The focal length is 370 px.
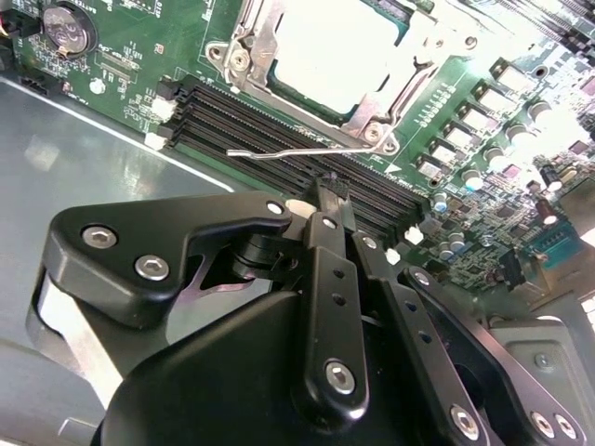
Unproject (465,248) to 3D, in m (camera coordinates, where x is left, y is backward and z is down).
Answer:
(-0.101, -0.220, 0.017)

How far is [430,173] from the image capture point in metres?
0.182

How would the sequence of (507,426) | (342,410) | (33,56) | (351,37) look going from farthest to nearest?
(33,56), (351,37), (507,426), (342,410)

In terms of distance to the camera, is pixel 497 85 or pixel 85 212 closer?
pixel 85 212

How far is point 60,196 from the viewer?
164 mm

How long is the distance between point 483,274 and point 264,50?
0.186 meters

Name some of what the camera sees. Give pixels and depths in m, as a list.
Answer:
- coin battery [70, 27]: 0.165 m
- green board [177, 37]: 0.166 m
- cpu cover [244, 46]: 0.158 m
- thin silver locking lever [287, 153]: 0.193 m

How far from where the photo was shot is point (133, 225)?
0.080 m

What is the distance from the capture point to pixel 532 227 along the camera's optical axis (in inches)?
7.92

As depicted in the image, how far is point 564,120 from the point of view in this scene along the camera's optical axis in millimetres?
161

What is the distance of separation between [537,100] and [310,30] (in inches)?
4.03

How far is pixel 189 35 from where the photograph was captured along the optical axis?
0.165 metres

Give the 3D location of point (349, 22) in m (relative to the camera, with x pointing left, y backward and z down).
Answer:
(-0.021, -0.143, -0.078)

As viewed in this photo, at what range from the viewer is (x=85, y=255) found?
0.222 ft

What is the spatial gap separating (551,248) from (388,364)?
0.167m

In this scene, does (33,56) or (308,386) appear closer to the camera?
(308,386)

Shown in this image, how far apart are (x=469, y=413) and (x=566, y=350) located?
141 mm

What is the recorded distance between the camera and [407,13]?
0.141 metres
